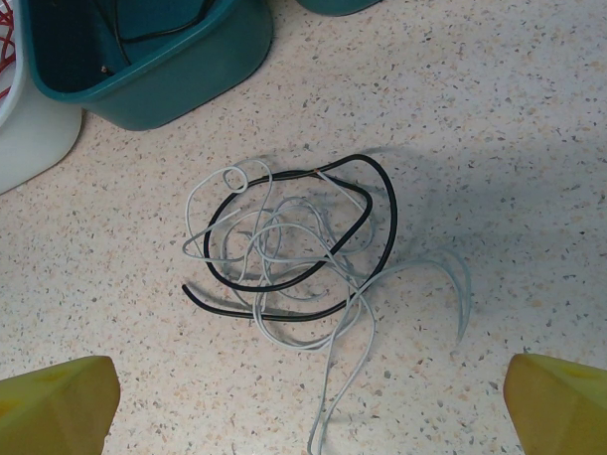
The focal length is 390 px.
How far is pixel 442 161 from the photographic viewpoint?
0.221 metres

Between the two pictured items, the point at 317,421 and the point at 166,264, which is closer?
the point at 317,421

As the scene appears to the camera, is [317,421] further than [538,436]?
Yes

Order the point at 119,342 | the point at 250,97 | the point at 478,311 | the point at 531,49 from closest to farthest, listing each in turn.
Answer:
the point at 478,311 → the point at 531,49 → the point at 119,342 → the point at 250,97

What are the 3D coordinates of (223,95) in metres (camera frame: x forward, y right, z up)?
(0.284, -0.059, 0.096)

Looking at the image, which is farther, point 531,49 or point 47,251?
point 47,251

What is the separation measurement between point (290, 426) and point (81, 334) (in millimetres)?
160

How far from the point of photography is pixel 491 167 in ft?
0.695

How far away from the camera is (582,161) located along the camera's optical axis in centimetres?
19.9

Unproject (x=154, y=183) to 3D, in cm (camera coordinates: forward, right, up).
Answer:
(28.1, -10.8, 3.2)

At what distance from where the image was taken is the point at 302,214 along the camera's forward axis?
0.239 metres

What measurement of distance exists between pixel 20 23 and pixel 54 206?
0.430 feet

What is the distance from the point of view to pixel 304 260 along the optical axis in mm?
212

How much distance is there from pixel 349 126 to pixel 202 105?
11.5 centimetres

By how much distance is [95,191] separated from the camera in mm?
298

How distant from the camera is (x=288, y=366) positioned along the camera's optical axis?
0.709ft

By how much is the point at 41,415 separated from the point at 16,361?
26.8cm

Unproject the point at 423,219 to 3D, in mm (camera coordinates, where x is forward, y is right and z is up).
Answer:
(216, 67, 5)

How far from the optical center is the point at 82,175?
0.306 meters

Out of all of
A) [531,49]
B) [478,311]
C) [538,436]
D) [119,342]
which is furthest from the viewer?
[119,342]

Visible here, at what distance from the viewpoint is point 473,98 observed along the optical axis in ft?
0.741

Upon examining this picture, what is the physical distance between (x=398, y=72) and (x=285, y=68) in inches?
3.12

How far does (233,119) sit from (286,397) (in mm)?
185
